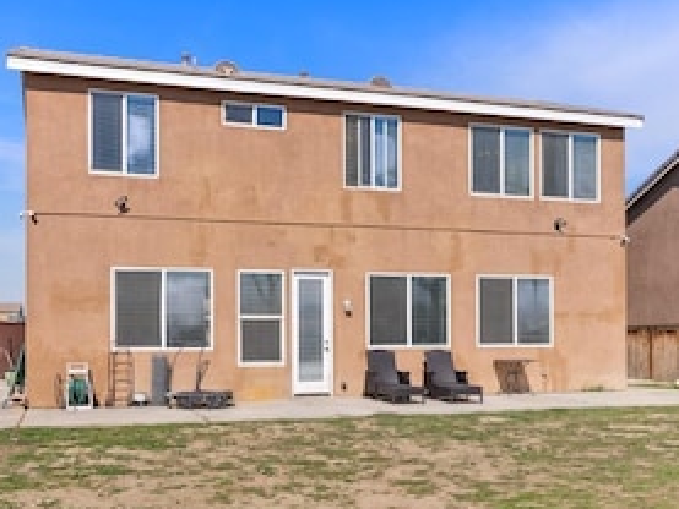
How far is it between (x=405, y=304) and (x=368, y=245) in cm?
132

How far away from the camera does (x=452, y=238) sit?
16.2 metres

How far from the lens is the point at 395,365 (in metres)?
15.4

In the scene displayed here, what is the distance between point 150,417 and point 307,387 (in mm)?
3431

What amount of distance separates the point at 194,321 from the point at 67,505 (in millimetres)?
8280

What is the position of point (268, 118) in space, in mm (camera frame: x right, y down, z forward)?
(-1260, -2421, 15485)

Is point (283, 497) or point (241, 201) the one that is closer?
point (283, 497)

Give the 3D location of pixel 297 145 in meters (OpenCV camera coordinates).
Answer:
(-0.74, -1.96, 15.59)

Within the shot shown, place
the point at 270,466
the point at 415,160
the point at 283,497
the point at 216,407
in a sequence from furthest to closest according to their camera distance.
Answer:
1. the point at 415,160
2. the point at 216,407
3. the point at 270,466
4. the point at 283,497

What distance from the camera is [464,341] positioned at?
53.0 feet

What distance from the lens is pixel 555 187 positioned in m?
17.1

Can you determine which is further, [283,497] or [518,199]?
[518,199]

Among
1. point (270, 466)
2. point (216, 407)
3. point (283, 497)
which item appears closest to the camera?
point (283, 497)

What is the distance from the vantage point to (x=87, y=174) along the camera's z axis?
14.4 metres

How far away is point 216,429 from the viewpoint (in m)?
11.1

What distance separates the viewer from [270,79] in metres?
15.3

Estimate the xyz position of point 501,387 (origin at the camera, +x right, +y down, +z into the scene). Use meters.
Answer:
(3.20, 2.64, 16.19)

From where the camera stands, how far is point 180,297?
1461 centimetres

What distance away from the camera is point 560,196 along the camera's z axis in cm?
1713

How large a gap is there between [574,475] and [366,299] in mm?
8421

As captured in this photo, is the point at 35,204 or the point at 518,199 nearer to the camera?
the point at 35,204

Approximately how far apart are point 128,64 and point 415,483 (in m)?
9.97

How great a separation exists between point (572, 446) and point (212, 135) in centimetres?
873
